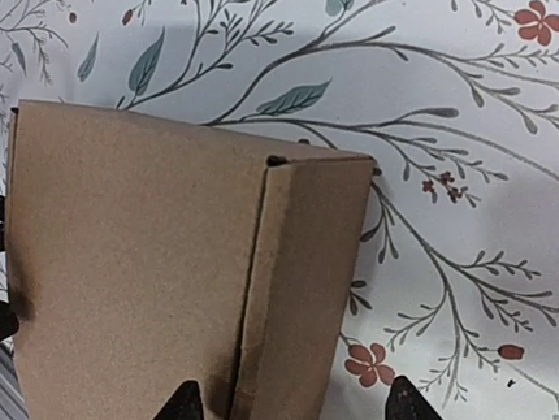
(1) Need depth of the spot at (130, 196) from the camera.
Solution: 105 mm
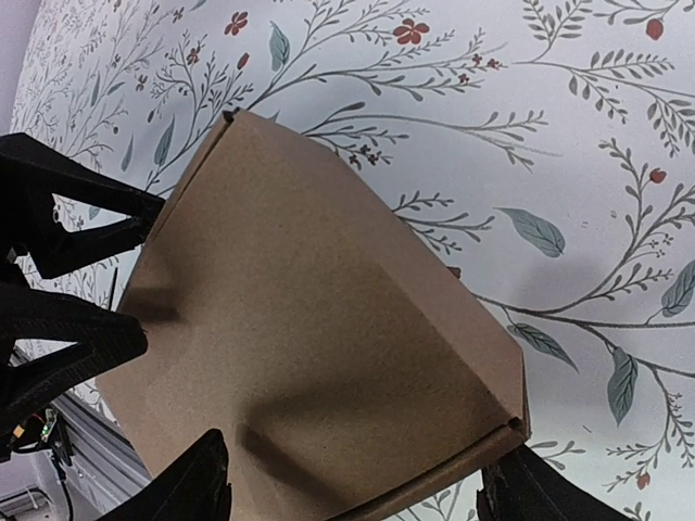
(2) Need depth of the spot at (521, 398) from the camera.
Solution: 79 mm
